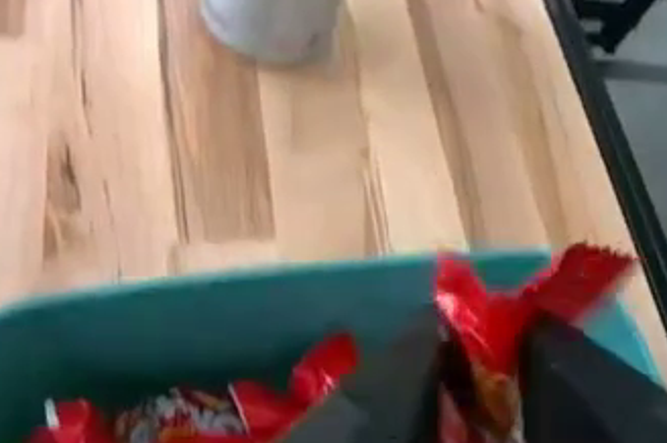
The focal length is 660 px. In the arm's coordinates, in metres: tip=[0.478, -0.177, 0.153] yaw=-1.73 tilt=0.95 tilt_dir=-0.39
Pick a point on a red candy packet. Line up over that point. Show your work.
Red candy packet: at (487, 360)
Where the gripper would land: (486, 339)
Offset right in the picture ≈ -0.003 m
Offset up in the picture ≈ -0.007 m
Picture right, in the arm's axes = (cos(yaw), sin(yaw)) = (cos(-1.73), sin(-1.73)) = (-0.159, -0.987)
Picture up, in the arm's axes = (-sin(yaw), cos(yaw)) = (0.987, -0.159)
Move = offset right * picture right + offset up * picture up = -0.003 * (-0.159, -0.987) + (-0.007) * (0.987, -0.159) = (-0.006, 0.004) m
New position = tip + move = (0.478, -0.177) + (-0.006, 0.004) = (0.472, -0.173) m
Distance to move = sqrt((-0.006)^2 + 0.004^2) = 0.007 m
Lined up before the move (within 0.02 m)? 0.007 < 0.02, so yes
